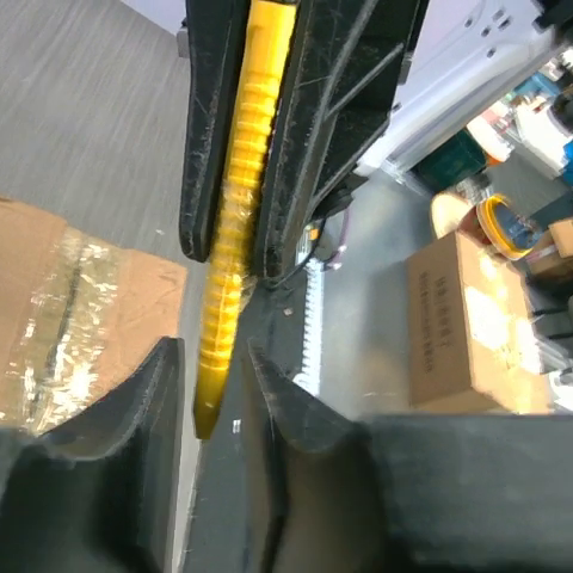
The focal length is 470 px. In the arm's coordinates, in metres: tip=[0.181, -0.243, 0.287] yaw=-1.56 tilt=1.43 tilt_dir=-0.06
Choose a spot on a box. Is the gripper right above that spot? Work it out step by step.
Box: pixel (37, 315)
Where the gripper would land: (47, 475)
Error right in the image ≈ -0.039 m
Error up in the image ≈ 0.080 m
Image right, in the arm's axes = (cos(yaw), sin(yaw)) = (cos(-1.56), sin(-1.56)) = (0.011, -1.000)
Image up, in the arm's axes = (-sin(yaw), cos(yaw)) = (1.000, 0.011)
Move = error right * image right + error up * image up = -0.039 * (0.011, -1.000) + 0.080 * (1.000, 0.011) = (0.080, 0.040) m
Goal = tip + move = (0.181, -0.243) + (0.080, 0.040) = (0.261, -0.203) m
Length of the move = sqrt(0.080^2 + 0.040^2) = 0.089 m
Lined up (within 0.02 m)? 0.089 >= 0.02, so no
